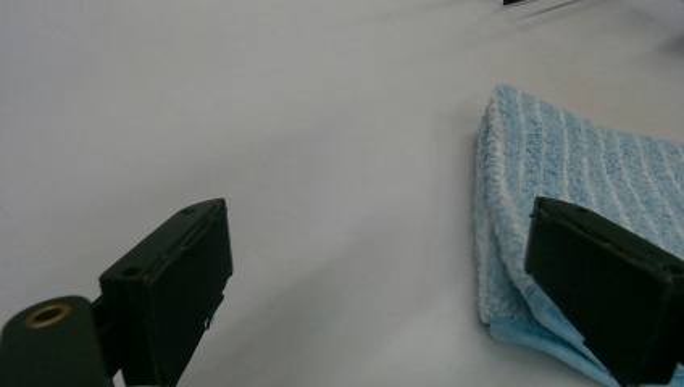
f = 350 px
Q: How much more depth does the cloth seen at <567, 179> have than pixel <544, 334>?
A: 2.0in more distance.
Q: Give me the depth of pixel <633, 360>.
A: About 2.6in.
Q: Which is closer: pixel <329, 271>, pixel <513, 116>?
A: Pixel <329, 271>, by the look of it.
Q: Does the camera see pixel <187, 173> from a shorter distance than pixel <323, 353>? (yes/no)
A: No.
